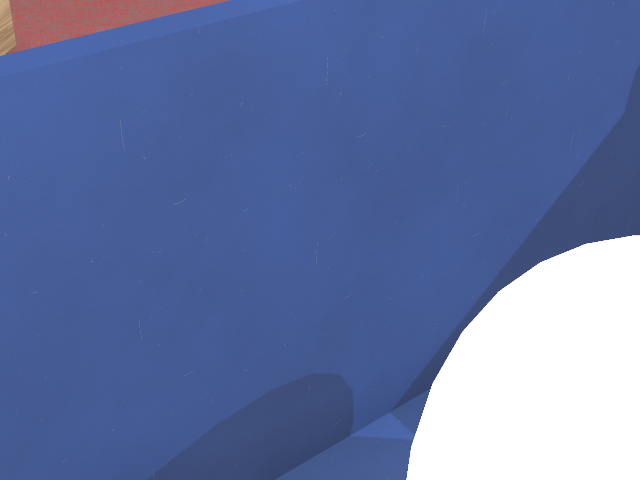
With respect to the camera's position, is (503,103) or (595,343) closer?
(595,343)

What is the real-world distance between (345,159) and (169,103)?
8.1 centimetres

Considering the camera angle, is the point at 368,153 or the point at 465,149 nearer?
the point at 368,153

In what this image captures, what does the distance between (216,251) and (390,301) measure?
0.107 m

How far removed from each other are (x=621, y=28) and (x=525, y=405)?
0.585 feet

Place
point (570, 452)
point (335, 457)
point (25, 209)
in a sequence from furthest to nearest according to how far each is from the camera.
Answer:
point (335, 457) > point (570, 452) > point (25, 209)

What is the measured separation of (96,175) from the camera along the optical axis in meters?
0.257

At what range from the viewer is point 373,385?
1.351 feet

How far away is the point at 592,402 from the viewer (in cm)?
32.9

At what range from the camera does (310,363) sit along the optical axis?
14.62 inches

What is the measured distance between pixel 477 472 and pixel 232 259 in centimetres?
10.7

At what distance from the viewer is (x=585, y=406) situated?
0.327 m

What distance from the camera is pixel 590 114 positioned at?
1.357 ft

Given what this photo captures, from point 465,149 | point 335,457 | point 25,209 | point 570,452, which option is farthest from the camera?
point 335,457

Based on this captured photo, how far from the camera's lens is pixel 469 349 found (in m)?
0.306

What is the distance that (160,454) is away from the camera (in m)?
0.339

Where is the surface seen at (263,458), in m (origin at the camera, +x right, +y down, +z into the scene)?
(-0.024, 0.092, 0.384)

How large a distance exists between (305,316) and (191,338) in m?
0.053

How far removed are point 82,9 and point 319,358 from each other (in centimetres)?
220.2

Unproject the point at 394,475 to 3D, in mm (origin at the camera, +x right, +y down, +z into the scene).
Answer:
(33, 104, 404)

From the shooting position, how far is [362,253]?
35.6cm

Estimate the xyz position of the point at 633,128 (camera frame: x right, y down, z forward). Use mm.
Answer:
(153, -55, 446)

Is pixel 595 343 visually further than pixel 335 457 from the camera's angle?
No
